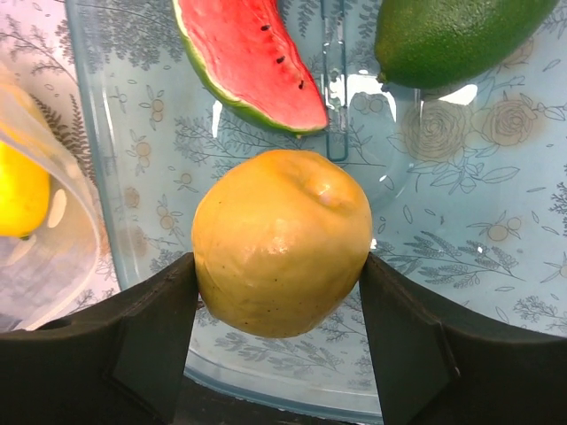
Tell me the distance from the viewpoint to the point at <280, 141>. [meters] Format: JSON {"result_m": 0.242}
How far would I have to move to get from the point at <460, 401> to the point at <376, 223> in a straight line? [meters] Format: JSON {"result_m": 0.176}
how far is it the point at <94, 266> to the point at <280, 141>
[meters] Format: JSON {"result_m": 0.212}
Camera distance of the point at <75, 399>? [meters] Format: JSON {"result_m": 0.063}
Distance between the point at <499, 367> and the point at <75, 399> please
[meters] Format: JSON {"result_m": 0.073}
